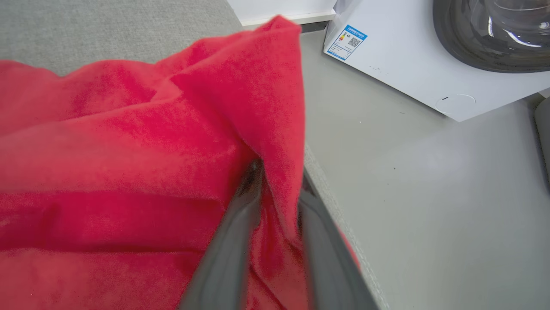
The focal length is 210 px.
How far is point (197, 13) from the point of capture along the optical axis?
0.182 meters

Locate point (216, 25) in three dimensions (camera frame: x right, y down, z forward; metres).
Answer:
(-0.052, -0.113, 0.186)

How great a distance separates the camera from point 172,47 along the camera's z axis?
158 mm

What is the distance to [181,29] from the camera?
167mm

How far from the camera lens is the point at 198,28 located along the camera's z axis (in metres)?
0.176

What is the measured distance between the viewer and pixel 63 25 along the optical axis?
13.3cm

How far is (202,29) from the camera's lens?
0.581ft

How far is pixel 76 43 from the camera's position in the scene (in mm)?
132

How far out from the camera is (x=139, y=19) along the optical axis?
0.512 feet

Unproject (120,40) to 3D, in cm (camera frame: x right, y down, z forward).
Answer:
(-10.8, -7.8, 14.4)

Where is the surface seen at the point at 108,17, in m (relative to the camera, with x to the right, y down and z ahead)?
(-0.121, -0.097, 0.147)

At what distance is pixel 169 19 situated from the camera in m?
0.167
